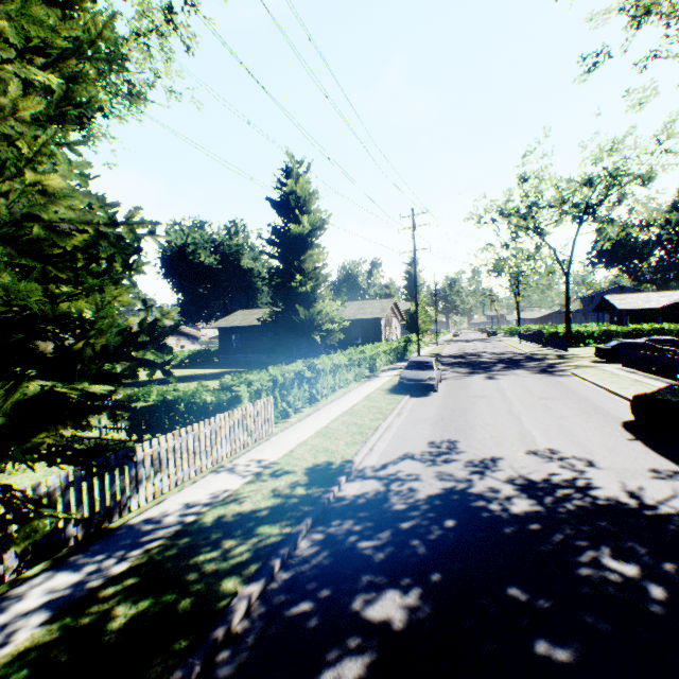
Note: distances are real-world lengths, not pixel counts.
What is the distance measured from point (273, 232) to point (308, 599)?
30508mm

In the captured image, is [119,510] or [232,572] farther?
[119,510]

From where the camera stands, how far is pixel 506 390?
55.4 feet

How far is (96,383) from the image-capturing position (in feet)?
16.3

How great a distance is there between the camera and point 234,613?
403 cm

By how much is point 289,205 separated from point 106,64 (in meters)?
27.1

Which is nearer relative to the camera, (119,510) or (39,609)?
(39,609)

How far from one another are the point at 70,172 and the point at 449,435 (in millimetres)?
10518

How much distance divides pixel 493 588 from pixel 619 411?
11451mm

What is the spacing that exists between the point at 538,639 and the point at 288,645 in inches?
106

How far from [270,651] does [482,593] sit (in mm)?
2626

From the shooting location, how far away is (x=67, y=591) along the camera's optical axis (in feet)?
14.9

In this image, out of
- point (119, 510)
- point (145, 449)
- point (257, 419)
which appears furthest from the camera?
point (257, 419)

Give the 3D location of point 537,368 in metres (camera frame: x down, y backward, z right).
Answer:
(2.08, -24.16, 14.08)

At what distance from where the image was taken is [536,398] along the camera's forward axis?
15.0 meters

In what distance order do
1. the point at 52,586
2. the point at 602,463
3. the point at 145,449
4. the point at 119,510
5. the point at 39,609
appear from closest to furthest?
the point at 39,609 → the point at 52,586 → the point at 119,510 → the point at 145,449 → the point at 602,463

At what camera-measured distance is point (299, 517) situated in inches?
239

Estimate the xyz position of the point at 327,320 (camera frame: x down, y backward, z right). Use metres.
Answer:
(-1.80, -33.00, -1.19)

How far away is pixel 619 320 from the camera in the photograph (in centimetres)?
5962

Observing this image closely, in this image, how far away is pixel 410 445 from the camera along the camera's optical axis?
984cm

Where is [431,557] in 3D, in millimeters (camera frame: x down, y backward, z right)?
(3211, -5000, 1352)

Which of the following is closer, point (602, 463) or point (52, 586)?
point (52, 586)

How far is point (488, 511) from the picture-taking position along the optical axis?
6.13 metres
